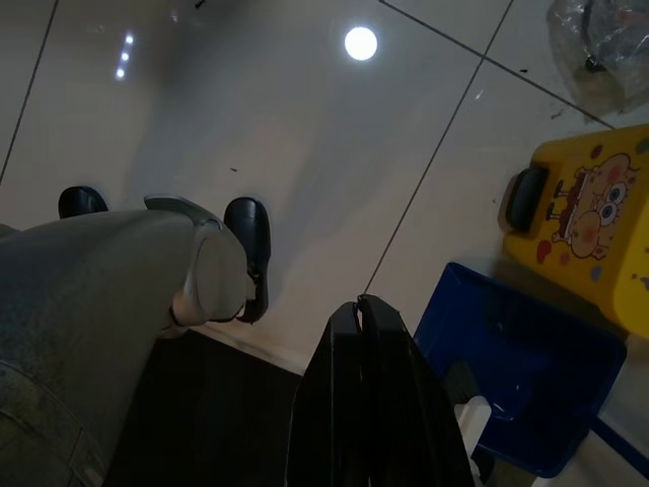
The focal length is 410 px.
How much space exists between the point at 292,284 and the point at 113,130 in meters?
0.359

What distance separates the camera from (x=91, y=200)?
2.023ft

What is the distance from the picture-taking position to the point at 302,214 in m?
0.644

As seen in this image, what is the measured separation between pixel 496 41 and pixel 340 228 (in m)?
0.359

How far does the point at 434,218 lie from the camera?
648mm

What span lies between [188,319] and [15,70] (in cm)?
55.1

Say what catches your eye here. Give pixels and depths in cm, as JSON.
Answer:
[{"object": "yellow cartoon tub", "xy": [593, 222], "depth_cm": 45.3}, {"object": "blue bin", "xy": [516, 375], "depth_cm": 68.0}]

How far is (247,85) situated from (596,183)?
1.552 ft

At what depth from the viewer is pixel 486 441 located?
2.077 feet

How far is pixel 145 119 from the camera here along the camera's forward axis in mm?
609

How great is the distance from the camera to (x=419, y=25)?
0.596 meters

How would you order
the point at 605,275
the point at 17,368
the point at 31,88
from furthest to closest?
the point at 31,88 > the point at 605,275 > the point at 17,368

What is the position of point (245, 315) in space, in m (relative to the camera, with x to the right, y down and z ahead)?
(-0.128, 0.123, 0.663)

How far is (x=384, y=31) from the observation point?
1.957 feet

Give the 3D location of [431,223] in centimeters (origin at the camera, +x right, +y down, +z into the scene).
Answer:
(16.8, -2.4, 64.9)

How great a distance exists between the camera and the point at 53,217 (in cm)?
63.7

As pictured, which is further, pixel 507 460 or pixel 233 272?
pixel 507 460

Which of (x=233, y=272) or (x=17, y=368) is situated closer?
(x=17, y=368)
